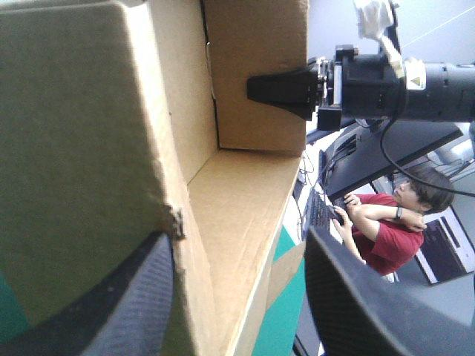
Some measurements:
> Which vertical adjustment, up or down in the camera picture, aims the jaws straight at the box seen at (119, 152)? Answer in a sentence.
Camera frame says up.
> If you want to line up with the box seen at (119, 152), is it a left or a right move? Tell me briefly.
Hmm, left.
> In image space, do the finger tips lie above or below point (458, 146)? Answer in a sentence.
In the picture, the finger tips are below point (458, 146).
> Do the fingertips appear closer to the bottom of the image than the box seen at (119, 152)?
Yes.
